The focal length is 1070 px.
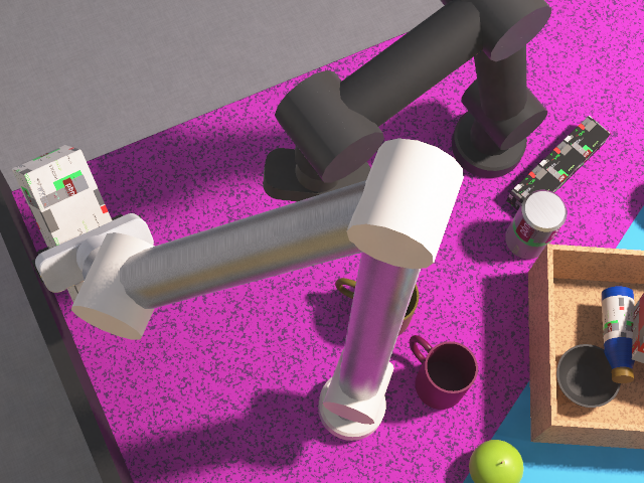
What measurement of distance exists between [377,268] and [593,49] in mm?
1006

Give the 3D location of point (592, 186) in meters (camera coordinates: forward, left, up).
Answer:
(1.703, -0.427, 0.087)

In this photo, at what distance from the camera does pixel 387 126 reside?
67.87 inches

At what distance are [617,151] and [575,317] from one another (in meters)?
0.30

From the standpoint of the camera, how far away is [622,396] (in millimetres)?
1578

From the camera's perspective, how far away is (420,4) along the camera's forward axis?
2.69 m

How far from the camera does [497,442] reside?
4.892 ft

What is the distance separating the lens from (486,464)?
1.47 meters

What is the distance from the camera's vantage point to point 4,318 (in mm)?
2345

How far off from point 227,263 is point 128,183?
0.77 meters

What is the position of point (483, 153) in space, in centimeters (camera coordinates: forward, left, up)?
(167.4, -25.1, 13.7)

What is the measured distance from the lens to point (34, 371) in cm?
230.6

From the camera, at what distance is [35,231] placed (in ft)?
5.35

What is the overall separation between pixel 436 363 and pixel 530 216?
255 mm

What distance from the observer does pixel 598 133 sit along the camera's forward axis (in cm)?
169.2

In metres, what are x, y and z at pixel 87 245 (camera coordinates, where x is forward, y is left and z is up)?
(1.131, 0.248, -0.004)

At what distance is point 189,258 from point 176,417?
25.14 inches
